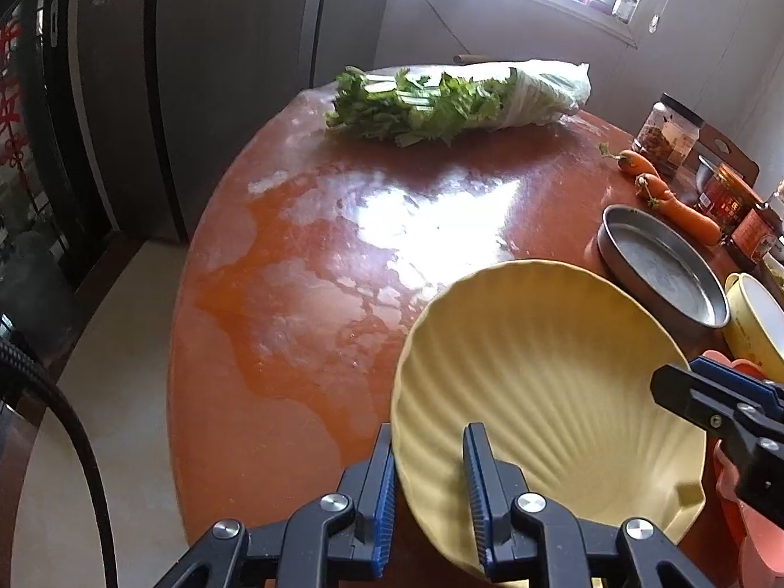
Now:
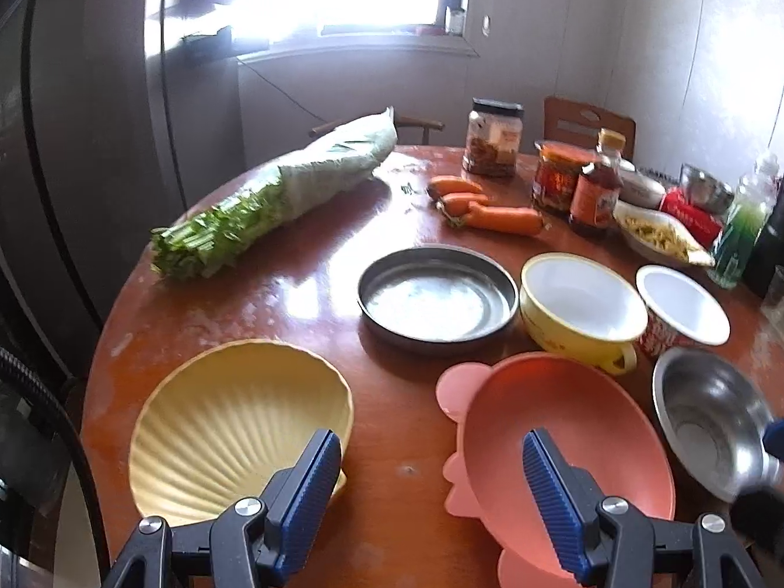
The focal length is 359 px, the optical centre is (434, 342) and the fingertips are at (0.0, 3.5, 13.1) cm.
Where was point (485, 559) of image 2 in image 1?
[718, 544]
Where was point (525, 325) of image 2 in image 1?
[730, 330]
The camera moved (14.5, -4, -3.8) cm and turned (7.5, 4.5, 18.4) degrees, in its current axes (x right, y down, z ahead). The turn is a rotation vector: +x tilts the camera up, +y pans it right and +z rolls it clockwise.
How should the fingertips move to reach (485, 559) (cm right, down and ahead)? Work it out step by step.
Same point in image 1: (718, 544)
Lens distortion: too large to triangulate
Estimated depth: about 17.0 cm
Right of the camera: about 2.8 cm
Down from the camera: about 12.0 cm
From the fingertips = (right, down, depth) - fingertips = (2.8, 12.0, 17.0) - (0.0, 3.5, 13.1) = (2.8, 8.5, 3.9) cm
If I closed now, would that point be between the fingertips? no
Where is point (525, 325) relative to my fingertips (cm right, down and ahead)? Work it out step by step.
Same point in image 1: (730, 330)
Lens distortion: too large to triangulate
Estimated depth: about 28.3 cm
Right of the camera = (x - centre x) * depth / focal length = (525 - 434) * 28.3 / 359 = 7.2 cm
Down from the camera = (y - centre y) * depth / focal length = (325 - 342) * 28.3 / 359 = -1.3 cm
From the fingertips = (right, down, depth) - fingertips = (7.2, -1.3, 28.3) - (0.0, 3.5, 13.1) = (7.2, -4.8, 15.2) cm
If I closed now, would that point be between the fingertips? no
